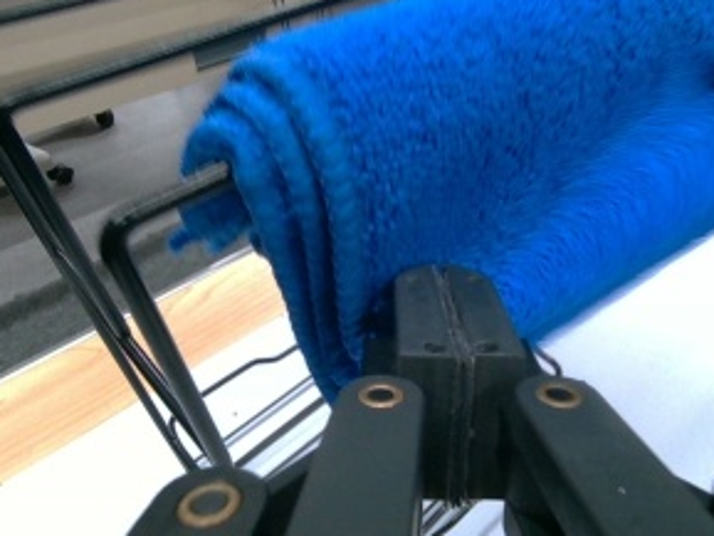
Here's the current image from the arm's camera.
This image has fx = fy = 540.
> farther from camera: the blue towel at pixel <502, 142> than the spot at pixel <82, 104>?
no
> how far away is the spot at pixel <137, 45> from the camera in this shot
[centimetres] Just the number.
123
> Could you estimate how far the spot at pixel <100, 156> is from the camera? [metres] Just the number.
1.69
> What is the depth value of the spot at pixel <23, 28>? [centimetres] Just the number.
108
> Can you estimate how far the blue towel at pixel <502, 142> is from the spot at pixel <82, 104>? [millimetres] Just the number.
1318
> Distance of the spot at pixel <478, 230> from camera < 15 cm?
yes
